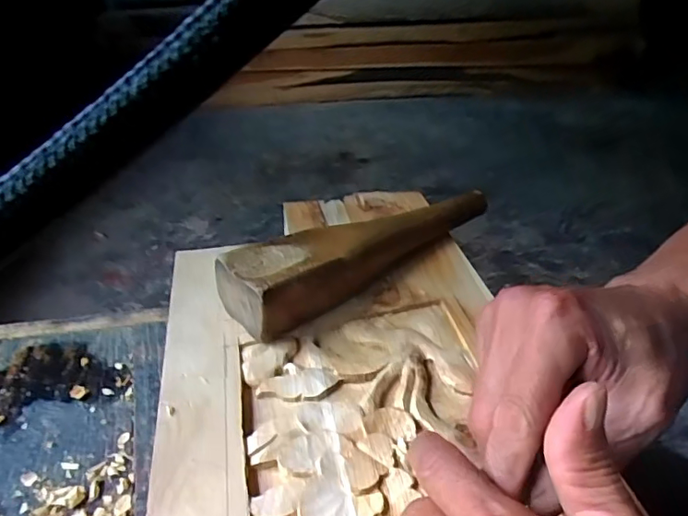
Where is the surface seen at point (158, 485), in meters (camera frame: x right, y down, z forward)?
(-0.100, 0.123, 0.283)

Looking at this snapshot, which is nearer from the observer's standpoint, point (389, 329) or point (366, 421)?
point (366, 421)

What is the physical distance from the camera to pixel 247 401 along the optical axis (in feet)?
1.109

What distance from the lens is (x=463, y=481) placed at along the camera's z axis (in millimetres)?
199

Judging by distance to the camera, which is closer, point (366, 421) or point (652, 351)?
point (652, 351)

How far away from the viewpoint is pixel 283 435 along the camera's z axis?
31.0cm

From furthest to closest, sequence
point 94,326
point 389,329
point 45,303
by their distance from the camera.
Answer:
1. point 45,303
2. point 94,326
3. point 389,329

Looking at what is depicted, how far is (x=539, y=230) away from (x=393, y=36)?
54.88 inches

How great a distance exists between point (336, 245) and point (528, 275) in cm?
114.8

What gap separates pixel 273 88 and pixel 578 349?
8.469ft

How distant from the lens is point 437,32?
8.783 ft

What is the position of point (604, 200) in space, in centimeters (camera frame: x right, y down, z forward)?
(96.6, -21.4, 194.9)

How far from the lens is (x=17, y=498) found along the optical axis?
1.071 feet

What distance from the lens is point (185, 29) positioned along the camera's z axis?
231.4 centimetres

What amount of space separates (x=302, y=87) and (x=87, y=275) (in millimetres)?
1624

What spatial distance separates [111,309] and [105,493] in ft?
3.091

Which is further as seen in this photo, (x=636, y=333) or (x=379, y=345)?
(x=379, y=345)

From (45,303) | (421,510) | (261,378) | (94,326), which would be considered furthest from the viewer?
(45,303)

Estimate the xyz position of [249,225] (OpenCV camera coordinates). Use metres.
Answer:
(-0.280, -0.097, 1.556)

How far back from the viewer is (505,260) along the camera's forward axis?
1.486m

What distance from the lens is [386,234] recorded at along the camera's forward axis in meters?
0.439

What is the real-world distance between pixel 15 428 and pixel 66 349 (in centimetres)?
7.9

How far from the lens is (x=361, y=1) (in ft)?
8.527
